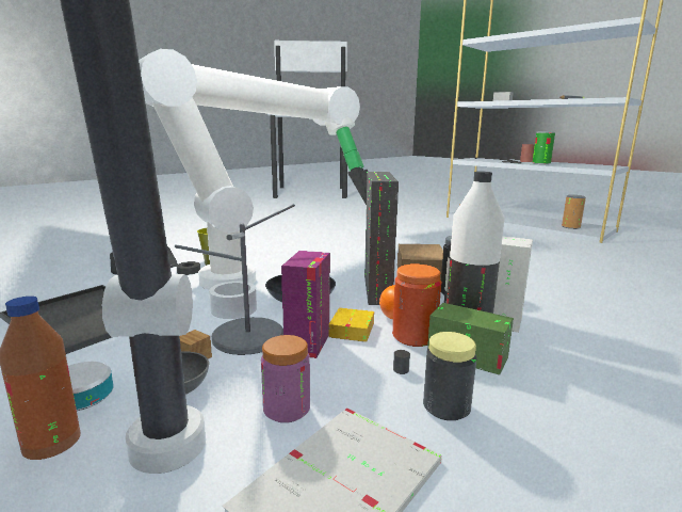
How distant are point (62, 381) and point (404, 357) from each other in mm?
471

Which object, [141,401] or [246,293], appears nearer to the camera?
[141,401]

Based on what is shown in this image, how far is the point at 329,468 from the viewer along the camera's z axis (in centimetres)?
50.1

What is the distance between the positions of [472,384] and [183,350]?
1.509ft

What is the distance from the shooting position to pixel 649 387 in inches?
26.85

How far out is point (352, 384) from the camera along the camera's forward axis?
682mm

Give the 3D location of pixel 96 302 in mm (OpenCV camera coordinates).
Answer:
(-545, 103, 975)

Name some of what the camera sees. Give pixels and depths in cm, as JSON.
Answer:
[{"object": "cap", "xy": [401, 362], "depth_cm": 70.5}, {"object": "jar", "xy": [415, 303], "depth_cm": 77.1}]

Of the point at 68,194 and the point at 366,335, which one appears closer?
the point at 366,335

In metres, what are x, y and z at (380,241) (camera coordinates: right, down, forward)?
(0.086, -0.031, 0.942)

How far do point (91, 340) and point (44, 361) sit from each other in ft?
1.034

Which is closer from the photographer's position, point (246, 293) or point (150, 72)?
point (246, 293)

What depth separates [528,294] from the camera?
1053 millimetres

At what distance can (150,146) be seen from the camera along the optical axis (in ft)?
1.387

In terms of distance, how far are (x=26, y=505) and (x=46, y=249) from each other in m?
1.144

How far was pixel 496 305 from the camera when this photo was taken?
34.06 inches

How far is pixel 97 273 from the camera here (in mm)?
1170

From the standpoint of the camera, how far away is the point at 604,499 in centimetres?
47.6
